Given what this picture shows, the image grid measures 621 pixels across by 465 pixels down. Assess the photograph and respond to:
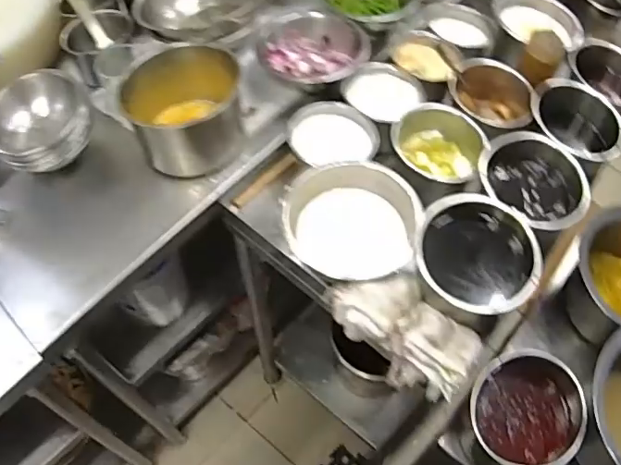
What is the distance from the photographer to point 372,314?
632mm

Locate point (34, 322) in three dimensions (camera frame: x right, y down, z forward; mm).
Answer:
(-357, 117, 673)

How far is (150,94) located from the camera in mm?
790

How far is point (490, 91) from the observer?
34.85 inches

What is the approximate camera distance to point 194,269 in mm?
1042

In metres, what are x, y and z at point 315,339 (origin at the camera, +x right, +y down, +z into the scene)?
(0.013, 0.239, 1.265)

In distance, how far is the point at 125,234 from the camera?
76.9cm

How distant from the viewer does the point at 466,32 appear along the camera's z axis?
3.080ft

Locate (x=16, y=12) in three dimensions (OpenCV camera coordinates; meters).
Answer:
(-0.533, -0.413, 0.893)

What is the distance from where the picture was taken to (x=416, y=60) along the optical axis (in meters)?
0.909

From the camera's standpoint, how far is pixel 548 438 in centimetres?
84.3

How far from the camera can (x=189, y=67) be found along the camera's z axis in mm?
755
